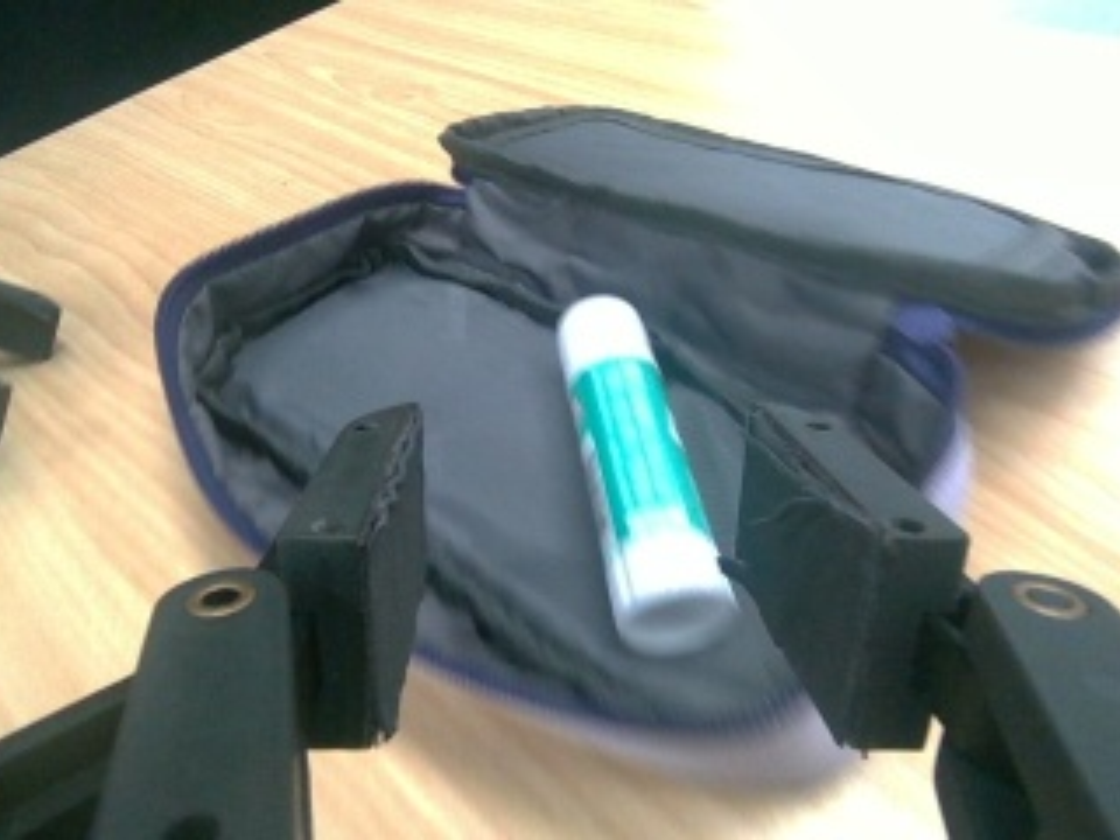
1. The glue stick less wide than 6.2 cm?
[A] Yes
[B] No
A
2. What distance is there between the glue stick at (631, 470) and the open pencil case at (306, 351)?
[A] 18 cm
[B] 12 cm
B
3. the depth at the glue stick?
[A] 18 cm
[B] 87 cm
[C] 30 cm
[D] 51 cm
A
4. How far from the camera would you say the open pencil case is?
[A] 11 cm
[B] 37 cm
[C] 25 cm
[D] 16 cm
C
